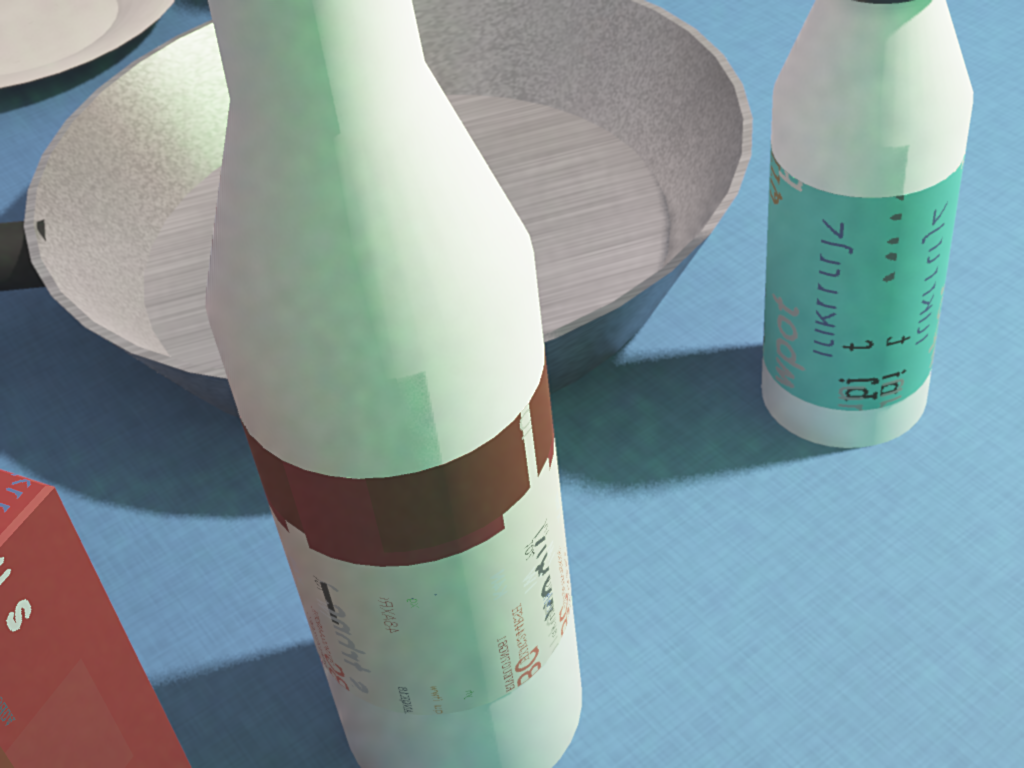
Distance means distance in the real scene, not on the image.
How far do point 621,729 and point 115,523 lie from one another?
163mm

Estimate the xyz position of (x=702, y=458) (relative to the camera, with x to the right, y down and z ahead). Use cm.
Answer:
(5.5, 2.2, 39.2)

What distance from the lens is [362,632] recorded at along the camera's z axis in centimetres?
27.5

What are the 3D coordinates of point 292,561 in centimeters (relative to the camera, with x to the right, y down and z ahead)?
(-4.5, 3.6, 27.6)

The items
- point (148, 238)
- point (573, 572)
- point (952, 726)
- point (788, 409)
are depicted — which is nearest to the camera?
point (952, 726)

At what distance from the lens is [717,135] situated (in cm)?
45.3

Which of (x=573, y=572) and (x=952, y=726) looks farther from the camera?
(x=573, y=572)

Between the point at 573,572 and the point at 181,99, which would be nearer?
the point at 573,572

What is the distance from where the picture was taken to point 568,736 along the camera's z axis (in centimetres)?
32.6

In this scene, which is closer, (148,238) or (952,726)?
(952,726)

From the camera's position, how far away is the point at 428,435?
0.772 ft

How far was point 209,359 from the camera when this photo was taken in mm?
440

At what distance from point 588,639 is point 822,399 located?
0.315 ft

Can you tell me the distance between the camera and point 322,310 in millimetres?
220

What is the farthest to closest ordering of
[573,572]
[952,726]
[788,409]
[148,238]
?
[148,238] → [788,409] → [573,572] → [952,726]

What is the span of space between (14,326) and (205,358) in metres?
0.079

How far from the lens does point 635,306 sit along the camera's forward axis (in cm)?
39.0

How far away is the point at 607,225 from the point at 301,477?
0.247m

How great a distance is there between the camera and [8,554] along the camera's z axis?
0.629 ft

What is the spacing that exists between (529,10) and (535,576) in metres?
0.310

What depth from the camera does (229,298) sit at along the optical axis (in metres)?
0.230

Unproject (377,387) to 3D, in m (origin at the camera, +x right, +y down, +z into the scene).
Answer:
(-0.022, 0.001, 0.225)

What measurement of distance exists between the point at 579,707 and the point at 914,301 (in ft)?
0.448
